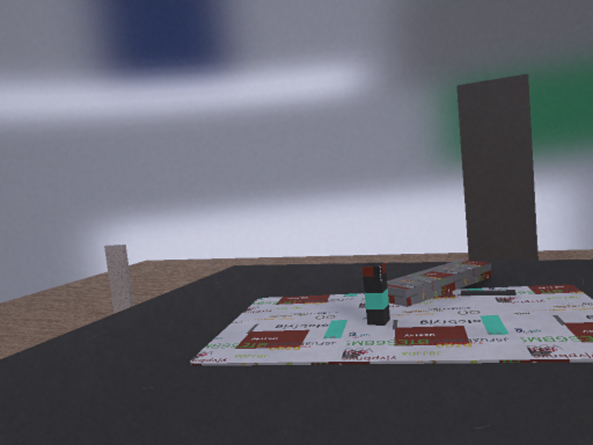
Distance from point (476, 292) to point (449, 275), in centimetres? ~4.7 cm
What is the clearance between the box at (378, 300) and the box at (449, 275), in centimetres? ~5.9 cm
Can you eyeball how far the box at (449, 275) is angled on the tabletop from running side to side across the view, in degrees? ~35 deg
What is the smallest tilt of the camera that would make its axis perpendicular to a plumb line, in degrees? ~6 deg
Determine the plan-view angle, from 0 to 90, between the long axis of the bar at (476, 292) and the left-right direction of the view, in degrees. ~21 deg
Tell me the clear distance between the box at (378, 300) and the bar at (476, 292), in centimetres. ~14.2 cm
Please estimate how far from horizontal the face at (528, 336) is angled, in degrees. ~0 deg
